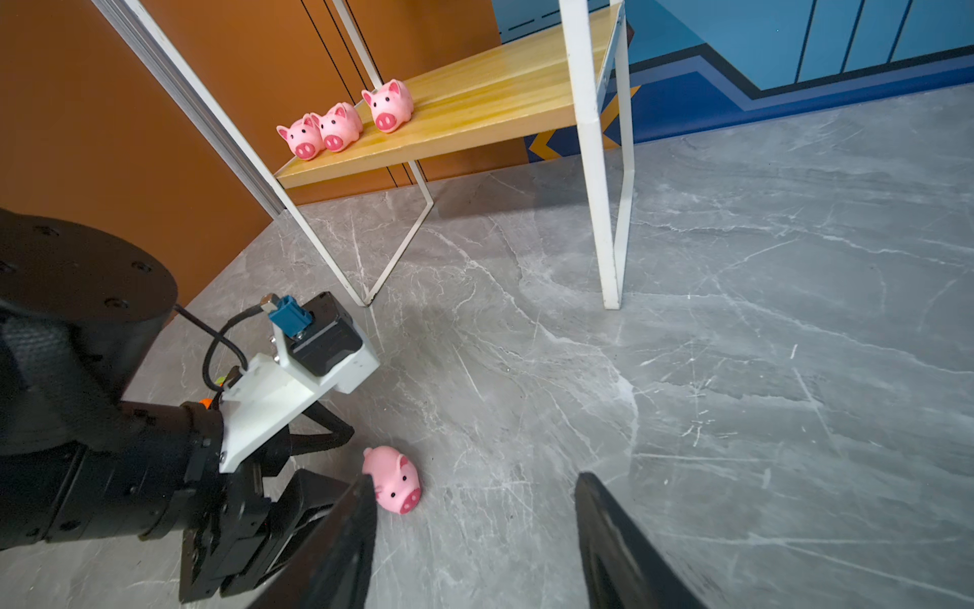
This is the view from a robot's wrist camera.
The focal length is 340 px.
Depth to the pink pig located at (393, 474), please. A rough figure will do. around 0.23 m
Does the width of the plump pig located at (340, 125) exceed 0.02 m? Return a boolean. true
